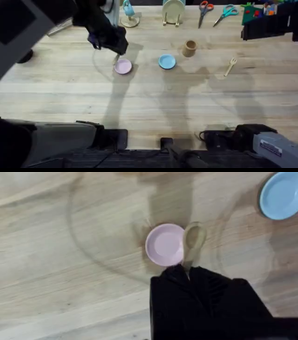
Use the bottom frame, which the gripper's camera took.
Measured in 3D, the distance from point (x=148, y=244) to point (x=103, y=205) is 10.0 cm.
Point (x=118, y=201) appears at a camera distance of 28.3 cm.
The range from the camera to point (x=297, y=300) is 36.5 cm.
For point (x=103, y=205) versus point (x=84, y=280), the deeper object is point (x=84, y=280).
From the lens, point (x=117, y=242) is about 30.7 cm away.
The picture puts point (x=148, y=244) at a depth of 30.0 cm.
